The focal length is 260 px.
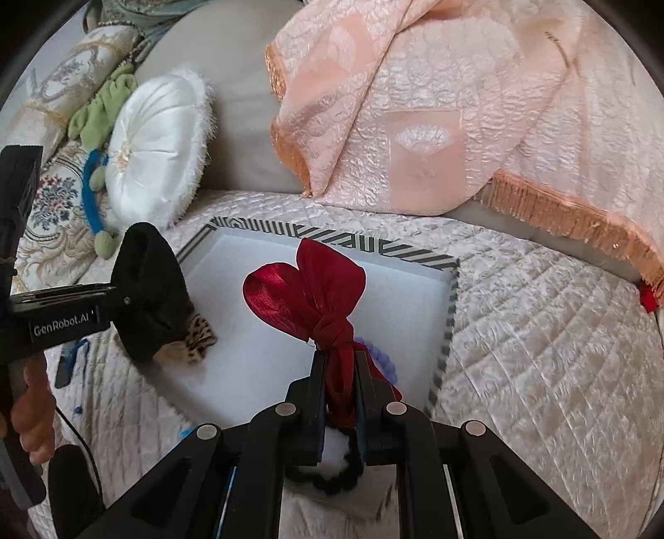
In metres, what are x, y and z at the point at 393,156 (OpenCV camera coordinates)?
(0.075, -0.176, 0.286)

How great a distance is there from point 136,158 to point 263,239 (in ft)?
1.135

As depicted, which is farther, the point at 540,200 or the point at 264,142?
the point at 264,142

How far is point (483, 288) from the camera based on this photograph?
239 mm

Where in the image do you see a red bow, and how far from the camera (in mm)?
(307, 297), 128 mm

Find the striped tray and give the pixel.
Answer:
[332, 243]

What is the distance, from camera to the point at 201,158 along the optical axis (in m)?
0.355

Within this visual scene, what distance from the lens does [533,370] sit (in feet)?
0.570

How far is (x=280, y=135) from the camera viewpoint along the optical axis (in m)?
0.315

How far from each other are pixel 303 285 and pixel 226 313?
168 millimetres

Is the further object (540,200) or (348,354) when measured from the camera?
(540,200)

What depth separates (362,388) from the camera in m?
0.091

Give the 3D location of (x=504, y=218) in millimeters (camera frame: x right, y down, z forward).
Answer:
(222, -99, 271)

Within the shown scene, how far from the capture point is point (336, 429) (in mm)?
174

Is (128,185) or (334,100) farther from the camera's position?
(128,185)

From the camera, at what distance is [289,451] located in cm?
6.5

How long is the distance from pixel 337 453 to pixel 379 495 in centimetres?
4.5

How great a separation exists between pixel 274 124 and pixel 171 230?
11.22 inches

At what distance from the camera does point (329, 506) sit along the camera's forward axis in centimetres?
12.9
